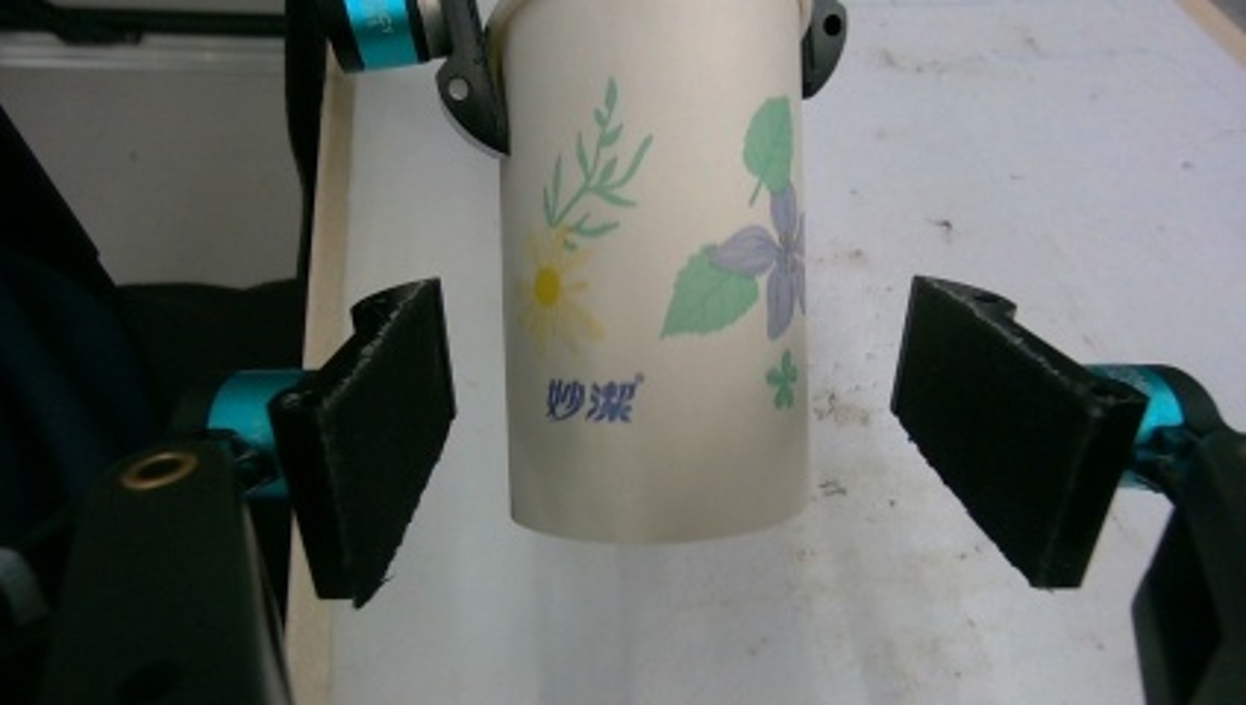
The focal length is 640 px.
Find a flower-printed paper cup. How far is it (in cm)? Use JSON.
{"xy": [656, 189], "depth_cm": 8.8}
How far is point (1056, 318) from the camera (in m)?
0.266
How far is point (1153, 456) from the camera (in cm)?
6.6
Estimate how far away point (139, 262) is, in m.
0.928
